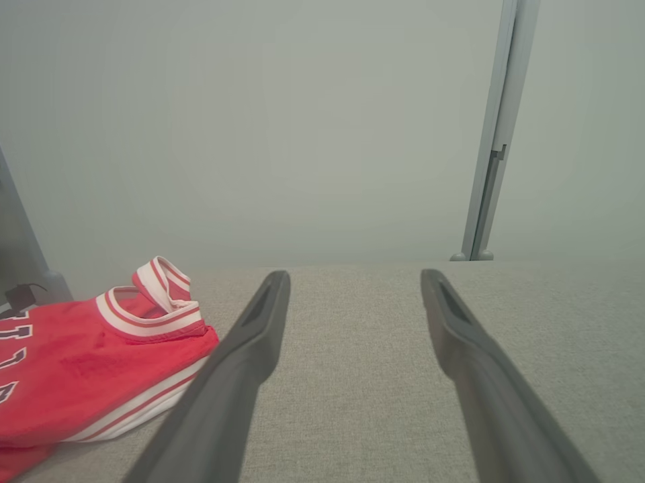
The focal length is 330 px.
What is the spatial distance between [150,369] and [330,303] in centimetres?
19.5

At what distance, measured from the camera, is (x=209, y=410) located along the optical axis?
0.063 meters

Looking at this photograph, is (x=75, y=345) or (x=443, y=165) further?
(x=443, y=165)

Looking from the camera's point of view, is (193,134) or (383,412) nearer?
(383,412)

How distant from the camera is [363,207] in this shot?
2.449 feet

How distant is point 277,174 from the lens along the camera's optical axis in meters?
0.715

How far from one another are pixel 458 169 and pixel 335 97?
30.8 centimetres

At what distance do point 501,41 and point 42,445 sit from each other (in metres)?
0.856

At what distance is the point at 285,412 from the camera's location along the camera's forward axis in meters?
0.260

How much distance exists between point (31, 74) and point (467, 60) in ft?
2.639

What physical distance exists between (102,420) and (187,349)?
2.90 inches

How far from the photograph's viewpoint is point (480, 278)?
0.439 metres

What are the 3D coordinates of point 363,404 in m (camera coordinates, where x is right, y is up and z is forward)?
(0.033, -0.134, 0.259)

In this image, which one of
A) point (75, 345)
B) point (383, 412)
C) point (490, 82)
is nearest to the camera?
point (383, 412)

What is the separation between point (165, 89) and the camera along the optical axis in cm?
64.7

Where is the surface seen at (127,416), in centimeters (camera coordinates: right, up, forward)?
(-14.7, -13.3, 25.5)

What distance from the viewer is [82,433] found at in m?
0.240

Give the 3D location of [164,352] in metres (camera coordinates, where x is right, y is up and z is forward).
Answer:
(-0.132, -0.094, 0.285)

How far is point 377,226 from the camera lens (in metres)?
0.765

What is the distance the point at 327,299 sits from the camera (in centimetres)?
40.7

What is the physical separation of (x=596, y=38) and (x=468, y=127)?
30.5 centimetres

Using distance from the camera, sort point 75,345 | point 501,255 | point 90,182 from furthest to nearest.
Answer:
point 501,255
point 90,182
point 75,345
